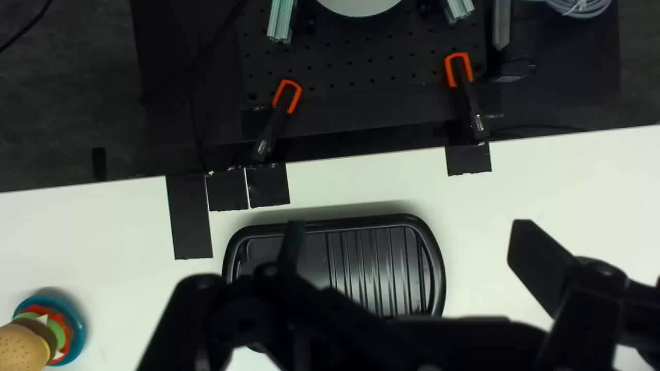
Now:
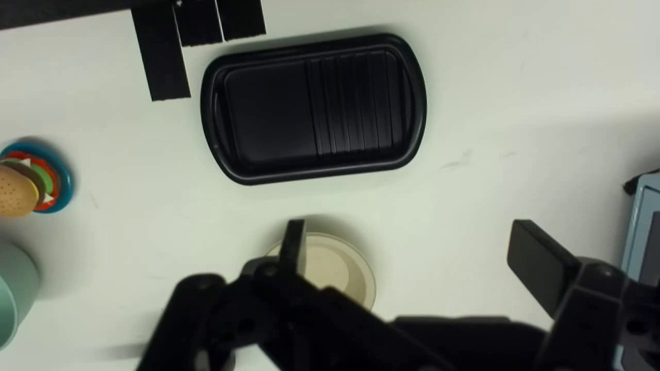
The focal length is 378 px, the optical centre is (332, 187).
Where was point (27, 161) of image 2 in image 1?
[44, 317]
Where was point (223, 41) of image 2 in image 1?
[248, 208]
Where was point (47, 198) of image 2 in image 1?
[58, 355]
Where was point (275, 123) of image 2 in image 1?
hidden
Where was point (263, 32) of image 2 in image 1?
[287, 202]
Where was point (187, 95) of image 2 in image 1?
[210, 255]
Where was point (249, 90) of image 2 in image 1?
[270, 256]
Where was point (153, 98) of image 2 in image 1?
[176, 256]
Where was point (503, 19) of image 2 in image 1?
[517, 201]
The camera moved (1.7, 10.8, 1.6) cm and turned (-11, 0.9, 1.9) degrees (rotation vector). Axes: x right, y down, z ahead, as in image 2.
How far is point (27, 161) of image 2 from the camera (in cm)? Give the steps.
Same point in image 1: (44, 317)
Lens distortion: small
Without the rotation = (44, 317) rotated by (11, -0.9, -1.9) degrees = (52, 250)
Parallax in y = 250 - 161 = 89 px
Pixels from centre = 250 - 187 = 63 px
Depth = (focal length * move down - pixels from centre * move ahead) / parallax = (378 * 10.8 - 63 * 1.6) / 89 = (4082.4 - 100.8) / 89 = 3981.6 / 89 = 44.7 cm
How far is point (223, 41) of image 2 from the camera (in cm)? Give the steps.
Same point in image 1: (248, 208)
Lens distortion: small
Without the rotation = (248, 208) rotated by (11, -0.9, -1.9) degrees = (241, 138)
Parallax in y = 138 - 41 = 97 px
Pixels from centre = 138 - 187 = -49 px
Depth = (focal length * move down - pixels from centre * move ahead) / parallax = (378 * 10.8 - (-49) * 1.6) / 97 = (4082.4 - (-78.4)) / 97 = 4160.8 / 97 = 42.9 cm
